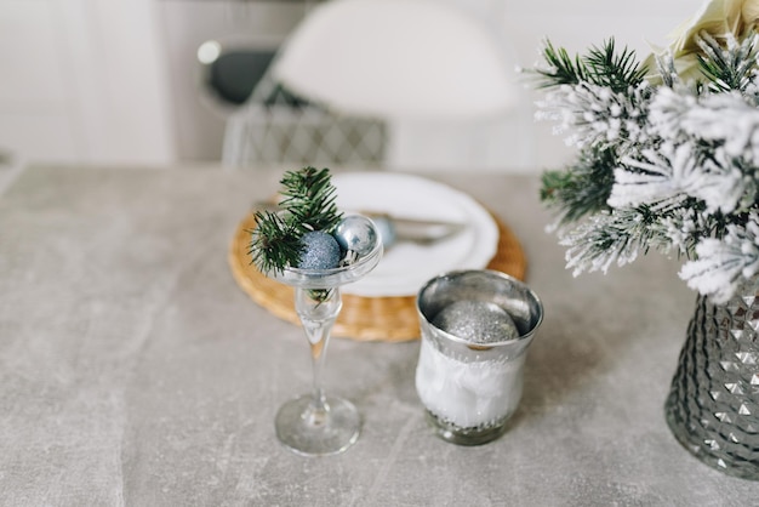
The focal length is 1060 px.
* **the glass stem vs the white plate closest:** The glass stem.
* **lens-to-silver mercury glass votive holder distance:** 759 mm.
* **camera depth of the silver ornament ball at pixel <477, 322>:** 788 mm.
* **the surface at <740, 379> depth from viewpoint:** 759 mm.
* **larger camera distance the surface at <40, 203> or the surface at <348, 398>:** The surface at <40, 203>.
